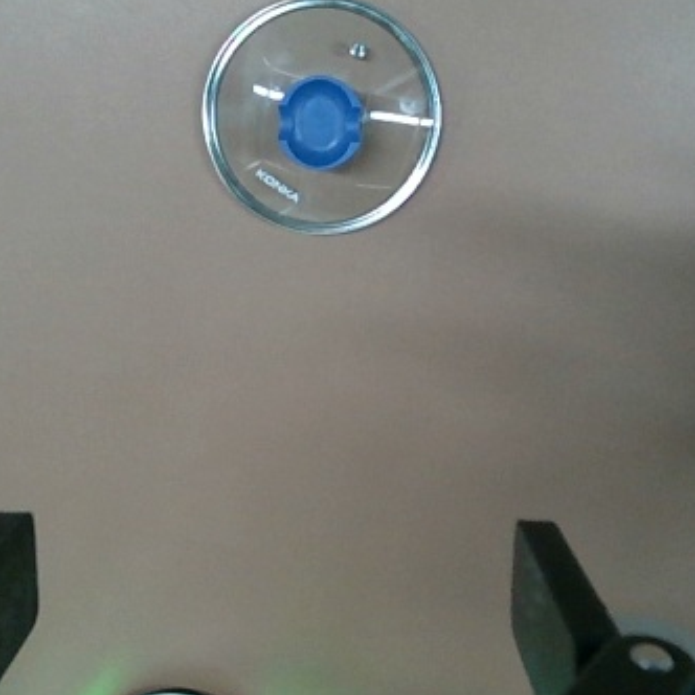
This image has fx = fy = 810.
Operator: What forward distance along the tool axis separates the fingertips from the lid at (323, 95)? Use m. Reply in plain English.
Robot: 0.380 m or so.
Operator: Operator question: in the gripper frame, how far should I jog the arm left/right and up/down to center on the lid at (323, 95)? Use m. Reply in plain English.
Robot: In the gripper frame, pointing the fingers straight at the lid at (323, 95) calls for a shift of 0.007 m right and 0.137 m up.
